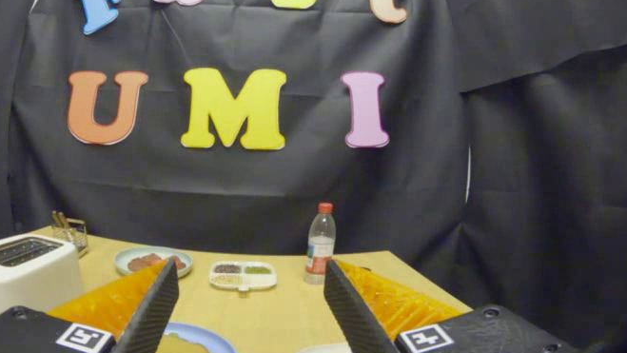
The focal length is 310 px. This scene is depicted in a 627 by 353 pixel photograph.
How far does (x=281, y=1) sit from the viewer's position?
977mm

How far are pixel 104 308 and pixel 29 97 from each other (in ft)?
4.054

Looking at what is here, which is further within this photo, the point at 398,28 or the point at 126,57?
the point at 398,28

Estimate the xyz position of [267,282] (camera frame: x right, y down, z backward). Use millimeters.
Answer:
(-98, 295, -692)

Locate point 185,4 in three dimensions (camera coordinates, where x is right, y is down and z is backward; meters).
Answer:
(-0.470, -0.740, -0.907)

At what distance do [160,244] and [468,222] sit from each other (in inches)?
45.26

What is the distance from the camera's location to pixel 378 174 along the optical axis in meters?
1.100

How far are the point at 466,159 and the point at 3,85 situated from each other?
71.88 inches

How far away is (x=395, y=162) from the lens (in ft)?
3.608

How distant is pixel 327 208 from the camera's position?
0.708 meters

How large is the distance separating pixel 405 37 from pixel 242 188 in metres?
0.895

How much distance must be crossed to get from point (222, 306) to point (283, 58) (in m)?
0.914

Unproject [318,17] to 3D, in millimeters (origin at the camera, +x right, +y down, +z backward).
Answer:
(39, -680, -1015)

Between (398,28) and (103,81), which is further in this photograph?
(398,28)

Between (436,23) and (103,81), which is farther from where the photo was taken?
(436,23)

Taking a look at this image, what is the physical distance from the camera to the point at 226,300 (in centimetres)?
60.2

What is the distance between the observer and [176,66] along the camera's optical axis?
93.9 centimetres

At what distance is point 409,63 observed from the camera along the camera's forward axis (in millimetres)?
1051

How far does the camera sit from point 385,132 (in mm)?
1080

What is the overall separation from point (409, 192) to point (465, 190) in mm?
241

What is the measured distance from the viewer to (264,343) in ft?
1.463
